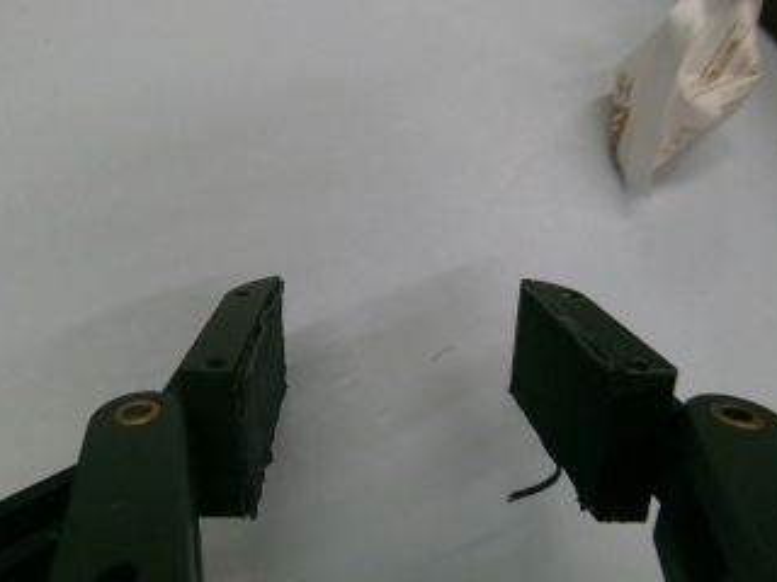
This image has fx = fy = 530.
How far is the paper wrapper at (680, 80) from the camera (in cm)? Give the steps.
Physical size ≈ 2.6 cm
Opposite edges: (642, 46), (723, 119)
Apparent size = √((723 − 642)² + (119 − 46)²) = 109 px
Distance from the camera = focal length × physical size ÷ apparent size = 530 × 2.6 ÷ 109 = 12.6 cm
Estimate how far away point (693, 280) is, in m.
0.133
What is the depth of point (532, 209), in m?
0.136
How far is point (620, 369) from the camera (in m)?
0.067
